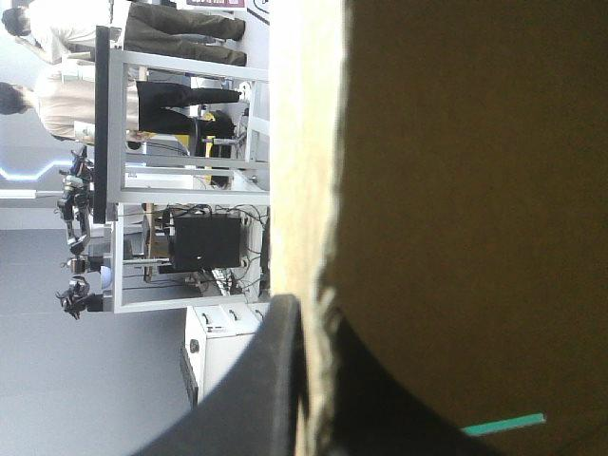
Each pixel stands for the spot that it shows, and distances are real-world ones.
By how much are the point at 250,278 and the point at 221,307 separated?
0.596m

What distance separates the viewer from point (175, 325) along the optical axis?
358.1 cm

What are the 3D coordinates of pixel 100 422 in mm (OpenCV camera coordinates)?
(-1136, 1237, 2698)

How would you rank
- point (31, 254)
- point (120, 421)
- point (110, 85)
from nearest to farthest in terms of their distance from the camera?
1. point (110, 85)
2. point (120, 421)
3. point (31, 254)

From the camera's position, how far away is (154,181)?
150.49 inches

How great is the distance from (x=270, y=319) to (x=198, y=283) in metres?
3.919

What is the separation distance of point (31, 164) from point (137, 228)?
1.122 metres

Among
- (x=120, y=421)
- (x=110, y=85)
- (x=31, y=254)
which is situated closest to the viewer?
(x=110, y=85)

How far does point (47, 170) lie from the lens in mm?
4212

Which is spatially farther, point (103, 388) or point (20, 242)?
point (20, 242)

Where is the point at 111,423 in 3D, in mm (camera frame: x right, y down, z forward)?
(-1076, 1248, 2710)

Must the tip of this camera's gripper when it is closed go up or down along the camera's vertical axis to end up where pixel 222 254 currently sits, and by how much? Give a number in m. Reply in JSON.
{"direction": "down", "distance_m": 0.345}

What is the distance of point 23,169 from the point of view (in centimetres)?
414.8

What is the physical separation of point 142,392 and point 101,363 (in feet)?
1.228

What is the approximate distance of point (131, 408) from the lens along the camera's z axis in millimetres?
2826

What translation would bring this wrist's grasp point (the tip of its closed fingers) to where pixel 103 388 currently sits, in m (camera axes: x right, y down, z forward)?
(-1.213, 1.096, 2.796)

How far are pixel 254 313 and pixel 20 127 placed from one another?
2777 mm

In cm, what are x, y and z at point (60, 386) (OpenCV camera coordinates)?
(-144.5, 109.4, 286.1)

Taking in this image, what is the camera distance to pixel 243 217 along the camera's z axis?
3614mm

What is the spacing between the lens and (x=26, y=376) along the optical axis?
2.874 m

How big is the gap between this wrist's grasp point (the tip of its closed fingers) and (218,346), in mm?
2429

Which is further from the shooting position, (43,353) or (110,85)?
(43,353)

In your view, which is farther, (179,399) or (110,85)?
(179,399)

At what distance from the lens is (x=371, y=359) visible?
0.276ft

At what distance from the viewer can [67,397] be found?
2802mm

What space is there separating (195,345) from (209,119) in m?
2.042

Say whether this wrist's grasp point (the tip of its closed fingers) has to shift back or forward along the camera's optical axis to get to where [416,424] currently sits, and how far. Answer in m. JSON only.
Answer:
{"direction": "back", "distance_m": 0.055}
